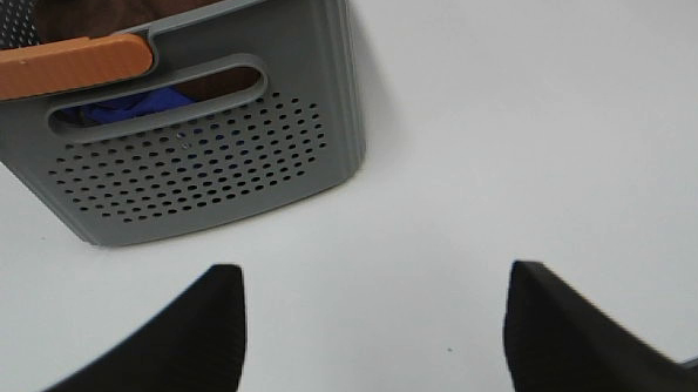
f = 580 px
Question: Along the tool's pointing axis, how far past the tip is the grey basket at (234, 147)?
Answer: Roughly 25cm.

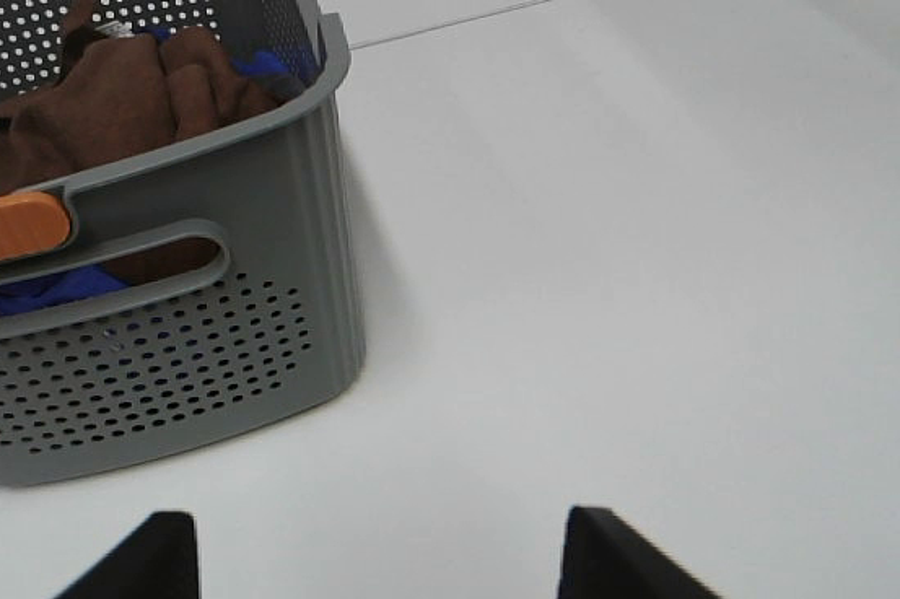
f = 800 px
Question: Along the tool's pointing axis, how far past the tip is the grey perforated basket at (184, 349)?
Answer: Roughly 25cm.

